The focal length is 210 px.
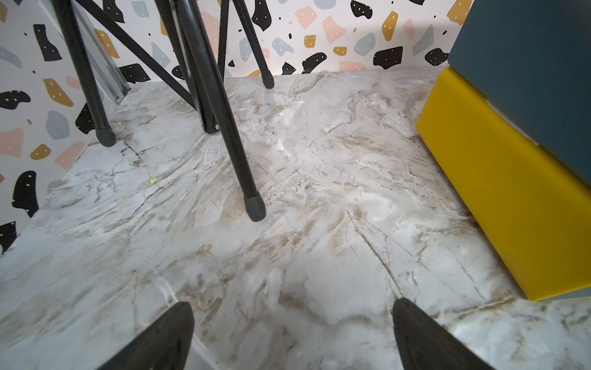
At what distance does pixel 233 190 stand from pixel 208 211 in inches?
1.24

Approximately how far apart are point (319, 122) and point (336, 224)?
15.1 centimetres

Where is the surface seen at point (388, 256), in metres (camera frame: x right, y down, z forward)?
(0.082, 0.051, 0.175)

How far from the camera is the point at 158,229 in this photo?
196 mm

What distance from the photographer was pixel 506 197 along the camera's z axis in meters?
0.157

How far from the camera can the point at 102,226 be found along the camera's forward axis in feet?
0.656

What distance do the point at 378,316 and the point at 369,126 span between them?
21.7 centimetres

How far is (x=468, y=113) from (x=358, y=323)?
0.630 ft

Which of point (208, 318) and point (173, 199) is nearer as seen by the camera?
point (208, 318)

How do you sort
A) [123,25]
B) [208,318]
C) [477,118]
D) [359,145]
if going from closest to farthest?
1. [208,318]
2. [477,118]
3. [359,145]
4. [123,25]

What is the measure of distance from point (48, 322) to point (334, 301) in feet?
0.701

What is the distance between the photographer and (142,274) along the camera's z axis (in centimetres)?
17.2

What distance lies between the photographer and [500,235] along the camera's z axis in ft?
0.539

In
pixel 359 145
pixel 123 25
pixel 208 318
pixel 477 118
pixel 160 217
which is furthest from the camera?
pixel 123 25

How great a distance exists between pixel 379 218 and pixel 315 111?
0.596 ft

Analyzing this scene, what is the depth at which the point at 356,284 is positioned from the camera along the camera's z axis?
0.163 meters

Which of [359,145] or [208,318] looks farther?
[359,145]

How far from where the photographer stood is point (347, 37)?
1.206 feet

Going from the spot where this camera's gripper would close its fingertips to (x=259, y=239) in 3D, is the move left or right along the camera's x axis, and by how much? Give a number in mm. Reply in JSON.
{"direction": "left", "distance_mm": 30}

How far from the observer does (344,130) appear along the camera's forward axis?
27.8cm

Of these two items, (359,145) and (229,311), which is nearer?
(229,311)

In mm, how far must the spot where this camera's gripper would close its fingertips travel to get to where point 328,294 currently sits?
74

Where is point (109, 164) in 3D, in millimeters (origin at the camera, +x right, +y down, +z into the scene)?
(-224, -32, 252)

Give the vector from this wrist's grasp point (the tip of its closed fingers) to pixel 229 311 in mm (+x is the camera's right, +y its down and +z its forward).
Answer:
(-47, 32, 59)

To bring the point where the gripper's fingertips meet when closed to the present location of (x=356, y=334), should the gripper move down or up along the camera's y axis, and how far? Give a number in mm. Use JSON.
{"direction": "down", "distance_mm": 42}

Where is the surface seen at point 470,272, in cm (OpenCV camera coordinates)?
(14.4, 6.1, 16.7)

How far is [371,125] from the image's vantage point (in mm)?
282
